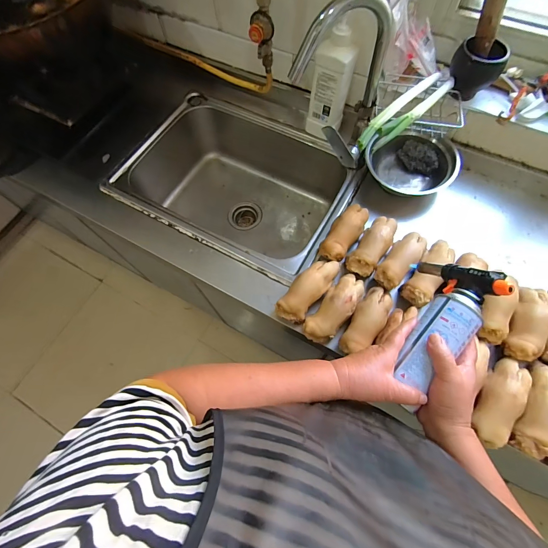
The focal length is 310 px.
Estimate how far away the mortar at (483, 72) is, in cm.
64.4
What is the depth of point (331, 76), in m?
0.68
